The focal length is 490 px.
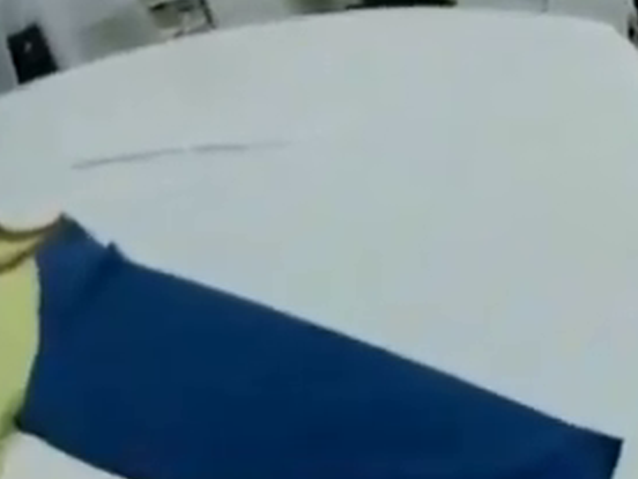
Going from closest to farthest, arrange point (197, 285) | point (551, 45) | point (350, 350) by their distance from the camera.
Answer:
point (350, 350), point (197, 285), point (551, 45)

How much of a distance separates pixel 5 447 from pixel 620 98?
0.656 meters

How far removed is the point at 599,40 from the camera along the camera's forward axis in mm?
675

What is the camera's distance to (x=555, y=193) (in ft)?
1.102

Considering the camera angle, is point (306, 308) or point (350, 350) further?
point (306, 308)

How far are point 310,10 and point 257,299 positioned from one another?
2.561 meters

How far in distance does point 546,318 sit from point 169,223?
283 mm

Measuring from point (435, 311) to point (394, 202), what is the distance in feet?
0.368

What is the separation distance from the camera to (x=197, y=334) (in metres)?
0.271

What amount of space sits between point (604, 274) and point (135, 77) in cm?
83.1

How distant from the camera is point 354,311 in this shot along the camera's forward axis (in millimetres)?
270

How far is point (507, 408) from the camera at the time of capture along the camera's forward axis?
0.202m

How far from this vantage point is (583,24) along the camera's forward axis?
0.765 m

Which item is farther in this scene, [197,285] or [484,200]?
[484,200]

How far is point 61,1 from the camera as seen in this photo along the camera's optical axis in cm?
242.4

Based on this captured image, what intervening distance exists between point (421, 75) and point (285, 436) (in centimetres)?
48.2

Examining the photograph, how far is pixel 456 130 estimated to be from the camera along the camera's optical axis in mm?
431

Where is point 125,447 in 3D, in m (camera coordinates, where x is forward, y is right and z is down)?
(0.214, -0.096, 0.101)

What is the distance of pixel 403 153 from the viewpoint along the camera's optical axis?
407mm

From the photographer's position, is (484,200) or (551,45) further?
(551,45)

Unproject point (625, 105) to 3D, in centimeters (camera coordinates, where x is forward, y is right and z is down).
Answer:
(46.1, 34.1, -16.9)

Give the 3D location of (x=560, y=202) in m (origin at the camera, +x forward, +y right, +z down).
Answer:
(0.326, 0.174, -0.034)

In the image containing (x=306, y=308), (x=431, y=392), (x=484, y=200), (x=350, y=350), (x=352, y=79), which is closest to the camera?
(x=431, y=392)
